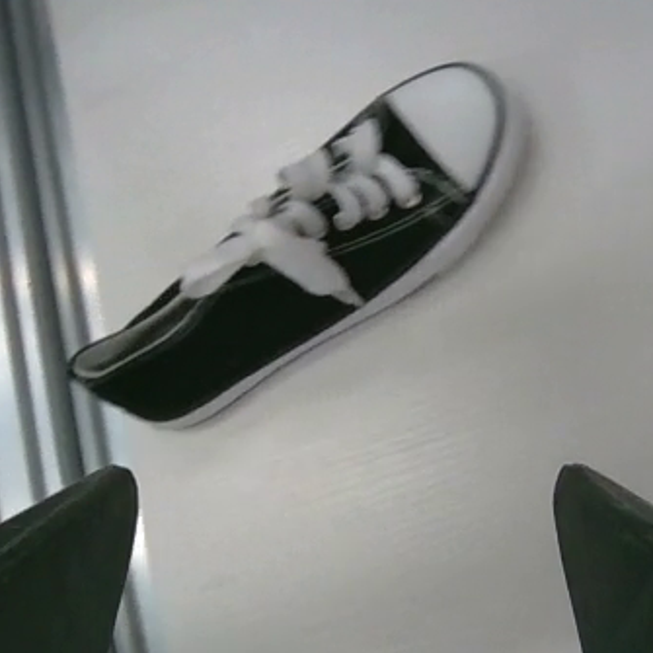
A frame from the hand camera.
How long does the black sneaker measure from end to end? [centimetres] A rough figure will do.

24

